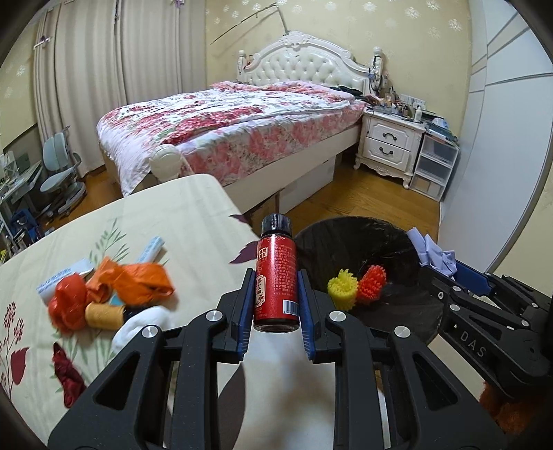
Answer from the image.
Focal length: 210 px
closer to viewer the surface at (274, 138) vs the surface at (308, 220) = the surface at (274, 138)
the surface at (375, 99) depth beyond the surface at (203, 343) = 148.0 centimetres
distance between the surface at (213, 340) and the surface at (375, 99) = 208.2 centimetres
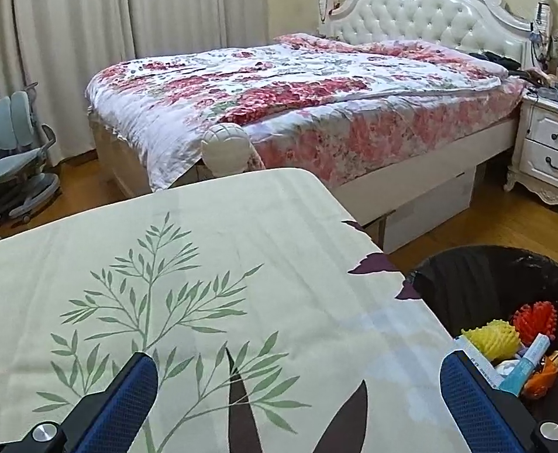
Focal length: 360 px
closer to viewer the surface at (334, 321) vs the surface at (421, 442) = the surface at (421, 442)
the surface at (0, 220) depth beyond the surface at (292, 71) = 74.0 centimetres
distance between the surface at (284, 3) and the surface at (292, 71) = 252.8 centimetres
